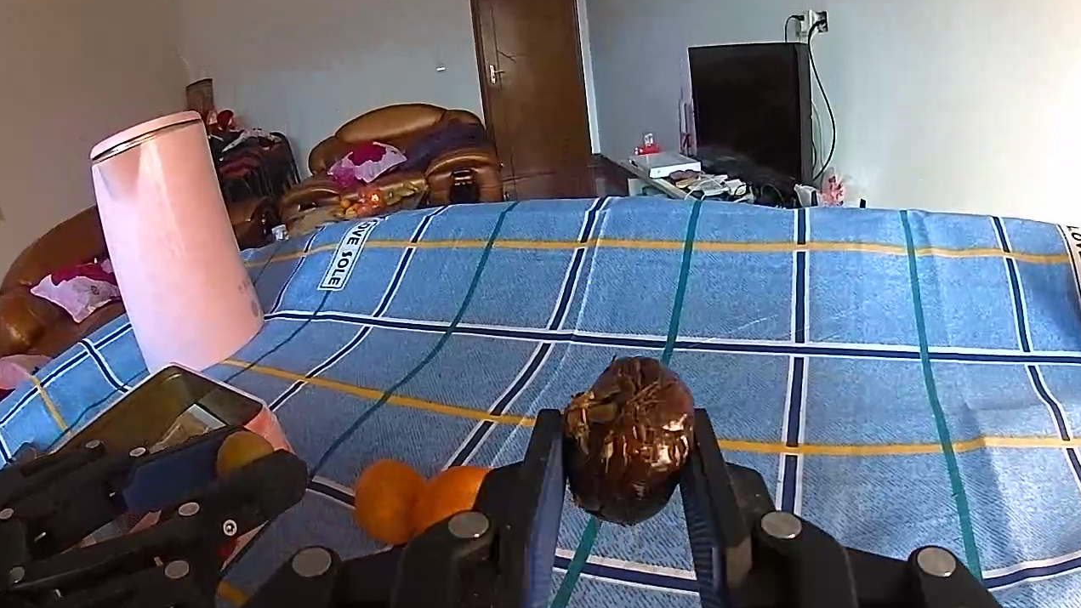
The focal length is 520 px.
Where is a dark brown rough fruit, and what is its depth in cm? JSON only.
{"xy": [628, 431], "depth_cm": 9.7}
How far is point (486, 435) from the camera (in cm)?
25.9
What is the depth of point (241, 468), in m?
0.120
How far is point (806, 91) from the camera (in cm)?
139.2
